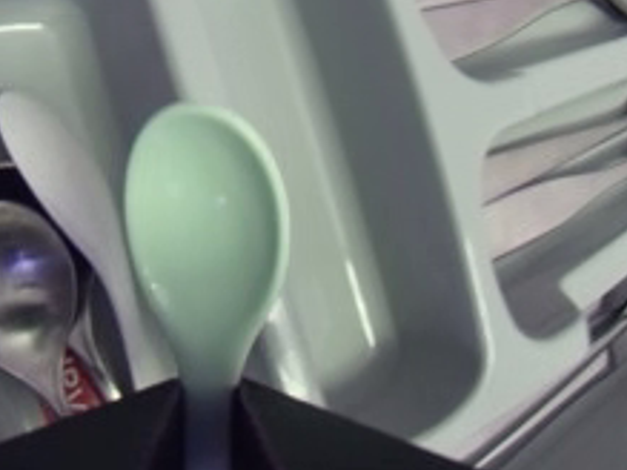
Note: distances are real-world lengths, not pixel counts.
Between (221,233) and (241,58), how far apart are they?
6.8 centimetres

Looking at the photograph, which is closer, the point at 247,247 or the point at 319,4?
the point at 247,247

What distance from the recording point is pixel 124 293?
0.443ft

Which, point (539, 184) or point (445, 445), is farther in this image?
point (539, 184)

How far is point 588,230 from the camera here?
22.0 cm

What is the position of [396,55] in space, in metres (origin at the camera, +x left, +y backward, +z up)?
(-0.019, -0.137, 0.039)

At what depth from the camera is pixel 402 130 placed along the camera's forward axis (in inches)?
5.66

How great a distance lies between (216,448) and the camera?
4.11 inches

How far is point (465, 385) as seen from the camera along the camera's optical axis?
0.15 meters

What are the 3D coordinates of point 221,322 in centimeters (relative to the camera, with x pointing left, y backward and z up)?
(1.5, -10.4, -1.4)

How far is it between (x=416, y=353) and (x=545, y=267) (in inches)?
2.61

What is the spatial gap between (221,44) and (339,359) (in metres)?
0.08

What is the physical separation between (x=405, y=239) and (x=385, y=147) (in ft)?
0.07

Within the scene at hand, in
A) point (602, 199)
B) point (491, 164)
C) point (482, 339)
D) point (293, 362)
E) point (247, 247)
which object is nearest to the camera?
point (247, 247)

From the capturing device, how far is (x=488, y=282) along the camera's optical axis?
146 mm

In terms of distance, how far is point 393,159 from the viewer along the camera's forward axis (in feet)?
0.49

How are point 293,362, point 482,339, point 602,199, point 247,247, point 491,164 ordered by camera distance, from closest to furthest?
point 247,247 → point 293,362 → point 482,339 → point 491,164 → point 602,199

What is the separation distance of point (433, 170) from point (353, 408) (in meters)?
0.06

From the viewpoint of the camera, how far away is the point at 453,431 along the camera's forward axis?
0.470 ft

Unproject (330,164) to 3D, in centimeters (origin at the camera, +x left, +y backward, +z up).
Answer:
(-0.4, -16.3, 1.7)

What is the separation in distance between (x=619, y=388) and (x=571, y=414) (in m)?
0.03

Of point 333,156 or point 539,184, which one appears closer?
point 333,156

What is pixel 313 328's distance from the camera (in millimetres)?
161
